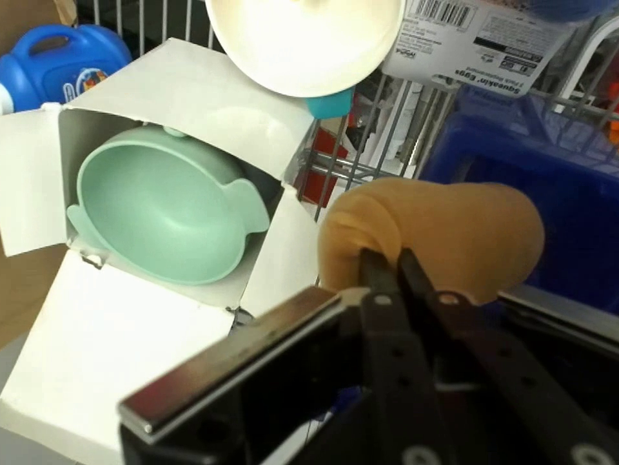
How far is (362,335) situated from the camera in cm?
11.1

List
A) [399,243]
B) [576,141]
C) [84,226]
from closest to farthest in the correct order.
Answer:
[399,243], [576,141], [84,226]

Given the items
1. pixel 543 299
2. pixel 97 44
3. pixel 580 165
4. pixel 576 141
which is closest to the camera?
pixel 543 299

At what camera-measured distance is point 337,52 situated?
33.5cm

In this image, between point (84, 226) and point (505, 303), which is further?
point (84, 226)

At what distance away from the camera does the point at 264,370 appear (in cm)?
9.9

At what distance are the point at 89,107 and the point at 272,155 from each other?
0.11 meters

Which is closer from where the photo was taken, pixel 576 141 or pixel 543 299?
pixel 543 299

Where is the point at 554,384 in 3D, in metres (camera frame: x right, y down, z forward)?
(0.045, 0.028, 0.088)

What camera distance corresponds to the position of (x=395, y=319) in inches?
4.59

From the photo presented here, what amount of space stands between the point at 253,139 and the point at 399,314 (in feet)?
0.70

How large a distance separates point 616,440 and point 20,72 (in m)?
0.38

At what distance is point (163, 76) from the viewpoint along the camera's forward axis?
1.098ft

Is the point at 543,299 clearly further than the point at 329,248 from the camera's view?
No

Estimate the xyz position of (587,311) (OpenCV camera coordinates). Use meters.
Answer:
(0.071, 0.020, 0.122)

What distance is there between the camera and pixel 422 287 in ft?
0.45

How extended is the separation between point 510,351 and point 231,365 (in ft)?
0.19

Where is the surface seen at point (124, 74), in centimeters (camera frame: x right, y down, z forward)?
(-12.7, -10.8, 32.5)

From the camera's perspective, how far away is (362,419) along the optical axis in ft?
0.29

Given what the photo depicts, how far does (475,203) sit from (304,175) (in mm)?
248

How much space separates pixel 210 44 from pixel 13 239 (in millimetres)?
207

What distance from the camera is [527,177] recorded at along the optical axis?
242 mm

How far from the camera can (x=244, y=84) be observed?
1.161ft
